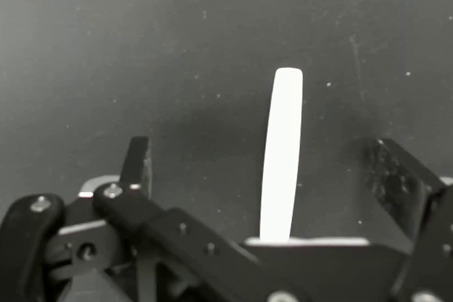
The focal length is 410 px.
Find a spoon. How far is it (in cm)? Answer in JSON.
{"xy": [283, 155], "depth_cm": 17.1}
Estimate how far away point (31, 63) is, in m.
0.172
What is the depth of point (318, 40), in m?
0.154
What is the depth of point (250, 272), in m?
0.075
